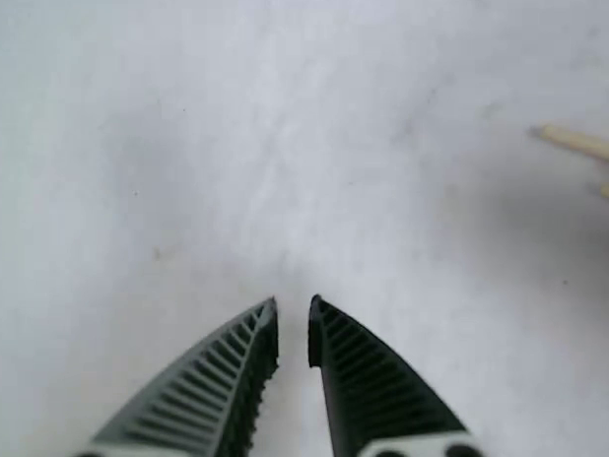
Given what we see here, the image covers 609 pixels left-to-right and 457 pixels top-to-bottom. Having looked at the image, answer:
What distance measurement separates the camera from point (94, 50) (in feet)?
0.68

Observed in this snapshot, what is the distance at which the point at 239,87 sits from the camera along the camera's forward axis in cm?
18.3

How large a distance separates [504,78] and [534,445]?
4.71 inches

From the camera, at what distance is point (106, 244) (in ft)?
0.59

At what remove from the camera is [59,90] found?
20.6cm

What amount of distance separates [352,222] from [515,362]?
0.07m

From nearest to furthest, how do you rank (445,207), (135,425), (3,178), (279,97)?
(135,425)
(445,207)
(279,97)
(3,178)

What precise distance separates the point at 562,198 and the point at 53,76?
220mm

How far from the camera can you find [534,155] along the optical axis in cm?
15.0

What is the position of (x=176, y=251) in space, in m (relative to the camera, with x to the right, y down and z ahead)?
(-0.050, 0.009, 0.172)

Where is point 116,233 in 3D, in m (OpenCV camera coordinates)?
(-0.076, 0.002, 0.181)

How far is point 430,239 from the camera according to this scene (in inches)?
5.95

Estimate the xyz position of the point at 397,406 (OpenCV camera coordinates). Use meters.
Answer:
(0.018, 0.035, 0.087)

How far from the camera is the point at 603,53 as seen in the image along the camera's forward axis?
0.15 metres

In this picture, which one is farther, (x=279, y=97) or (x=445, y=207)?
(x=279, y=97)

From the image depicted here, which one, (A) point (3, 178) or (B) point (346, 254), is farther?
(A) point (3, 178)

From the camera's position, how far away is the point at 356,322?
11.4cm

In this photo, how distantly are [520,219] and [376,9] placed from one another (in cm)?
9.8

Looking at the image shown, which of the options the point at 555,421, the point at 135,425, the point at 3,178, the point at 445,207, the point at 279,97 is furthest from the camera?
the point at 3,178

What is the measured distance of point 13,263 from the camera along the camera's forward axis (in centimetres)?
18.9

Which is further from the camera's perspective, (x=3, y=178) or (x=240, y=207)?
(x=3, y=178)

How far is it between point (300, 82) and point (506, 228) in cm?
9.4

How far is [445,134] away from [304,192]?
0.179ft
